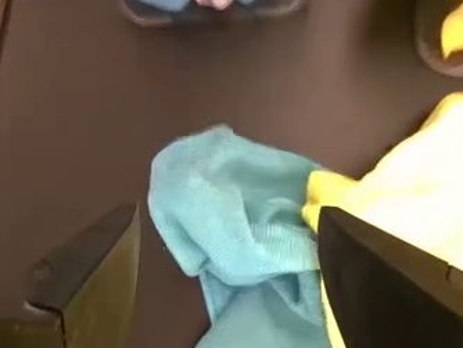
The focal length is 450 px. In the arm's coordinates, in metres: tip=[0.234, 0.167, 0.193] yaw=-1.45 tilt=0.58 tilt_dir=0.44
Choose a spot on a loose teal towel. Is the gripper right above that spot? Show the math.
Loose teal towel: at (229, 225)
Spot straight below the gripper: (257, 223)
Gap right in the image ≈ -0.013 m
Gap up in the image ≈ 0.000 m
Image right, in the arm's axes = (cos(yaw), sin(yaw)) = (cos(-1.45), sin(-1.45)) = (0.121, -0.993)
Image up, in the arm's axes = (-sin(yaw), cos(yaw)) = (0.993, 0.121)
Move = gap right × image right + gap up × image up = -0.013 × (0.121, -0.993) + 0.000 × (0.993, 0.121) = (-0.002, 0.013) m
New position = tip + move = (0.234, 0.167) + (-0.002, 0.013) = (0.232, 0.180) m
Length of the move = √((-0.002)² + 0.013²) = 0.013 m
Lined up (within 0.02 m)? 0.013 < 0.02, so yes
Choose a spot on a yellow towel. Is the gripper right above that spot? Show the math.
Yellow towel: at (440, 204)
Spot straight below the gripper: (257, 223)
Gap right in the image ≈ 0.086 m
Gap up in the image ≈ 0.009 m
Image right, in the arm's axes = (cos(yaw), sin(yaw)) = (cos(-1.45), sin(-1.45)) = (0.121, -0.993)
Image up, in the arm's axes = (-sin(yaw), cos(yaw)) = (0.993, 0.121)
Move = gap right × image right + gap up × image up = 0.086 × (0.121, -0.993) + 0.009 × (0.993, 0.121) = (0.019, -0.084) m
New position = tip + move = (0.234, 0.167) + (0.019, -0.084) = (0.253, 0.083) m
Length of the move = √(0.019² + (-0.084)²) = 0.086 m
Lined up (within 0.02 m)? 0.086 ≥ 0.02, so no
